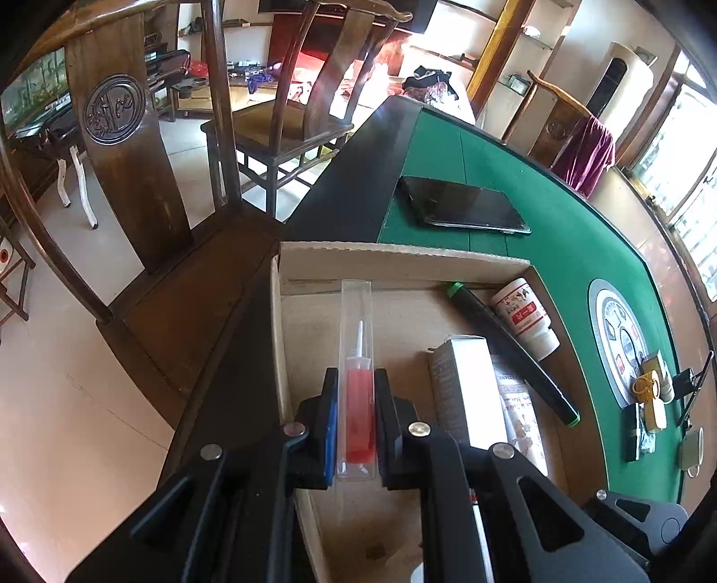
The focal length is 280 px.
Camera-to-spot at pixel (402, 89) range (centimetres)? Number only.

143.0

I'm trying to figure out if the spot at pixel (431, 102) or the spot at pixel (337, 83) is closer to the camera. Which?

spot at pixel (337, 83)

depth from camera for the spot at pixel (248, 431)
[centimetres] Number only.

12.4

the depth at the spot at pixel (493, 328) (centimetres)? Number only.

17.6

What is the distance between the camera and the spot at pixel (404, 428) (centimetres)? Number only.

8.2

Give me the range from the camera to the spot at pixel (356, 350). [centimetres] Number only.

11.6

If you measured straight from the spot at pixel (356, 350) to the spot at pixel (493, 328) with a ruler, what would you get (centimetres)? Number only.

11.3

